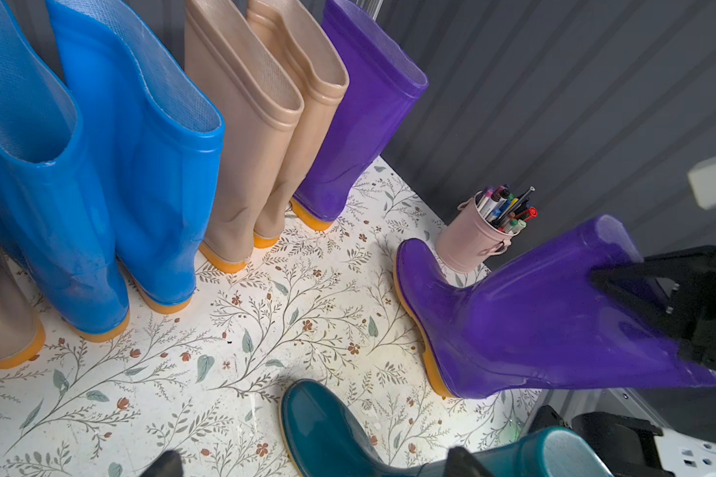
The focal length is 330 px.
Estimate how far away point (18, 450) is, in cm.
30.5
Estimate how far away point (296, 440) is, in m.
0.36
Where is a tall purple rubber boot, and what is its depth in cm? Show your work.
Position in the image: (527, 329)
Opposite edges: (553, 239), (561, 388)
Span in pixels = √((561 - 553)² + (388 - 239)²) = 149 px
Real span ≈ 15.6 cm
Depth = focal length × real span / span in pixels = 330 × 15.6 / 149 = 34.6 cm
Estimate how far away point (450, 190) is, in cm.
72.5
